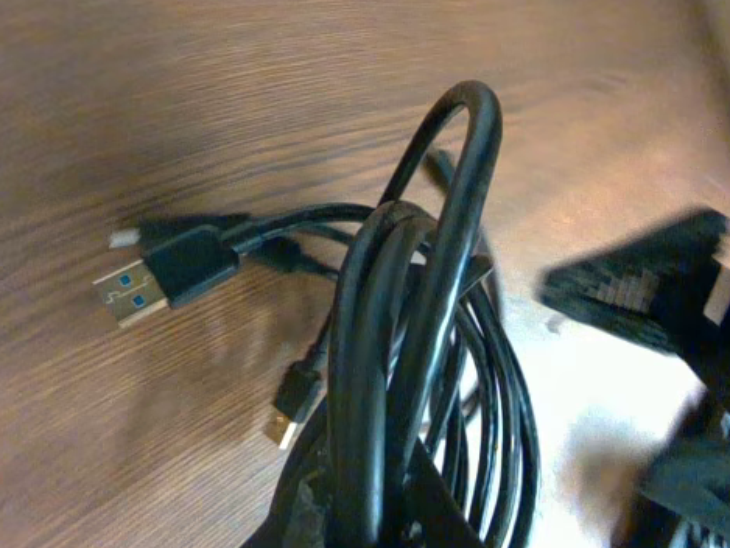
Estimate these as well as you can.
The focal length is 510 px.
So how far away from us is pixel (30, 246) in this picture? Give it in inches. 7
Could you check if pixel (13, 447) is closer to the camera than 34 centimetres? Yes.
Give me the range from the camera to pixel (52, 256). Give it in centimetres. 18
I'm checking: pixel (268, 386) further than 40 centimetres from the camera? No.
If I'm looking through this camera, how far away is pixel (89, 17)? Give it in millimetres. 202
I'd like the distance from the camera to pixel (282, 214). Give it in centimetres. 22
